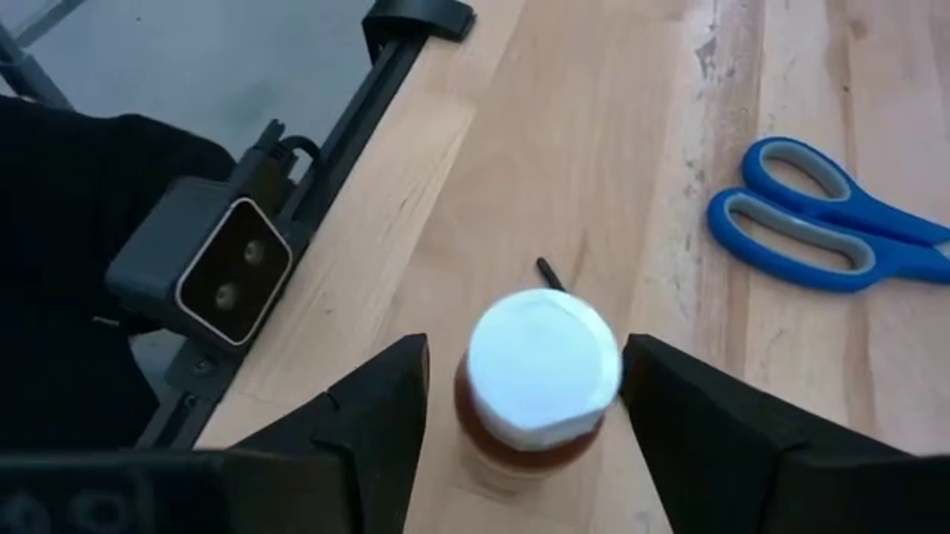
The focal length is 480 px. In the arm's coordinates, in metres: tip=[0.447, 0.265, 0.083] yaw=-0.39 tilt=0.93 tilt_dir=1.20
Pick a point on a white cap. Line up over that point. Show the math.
White cap: pixel (542, 364)
Where the gripper would land: (523, 350)
Gap right in the picture ≈ 0.001 m
Gap up in the picture ≈ -0.013 m
Picture right, in the arm's axes = (cos(yaw), sin(yaw)) = (cos(-0.39), sin(-0.39)) = (0.925, -0.380)
Picture up, in the arm's axes = (-sin(yaw), cos(yaw)) = (0.380, 0.925)
Move = gap right × picture right + gap up × picture up = 0.001 × (0.925, -0.380) + (-0.013) × (0.380, 0.925) = (-0.004, -0.012) m
Goal = tip + move = (0.447, 0.265) + (-0.004, -0.012) = (0.443, 0.253) m
Distance to move = √((-0.004)² + (-0.012)²) = 0.013 m
Lined up before the move (within 0.02 m)? 0.013 < 0.02, so yes
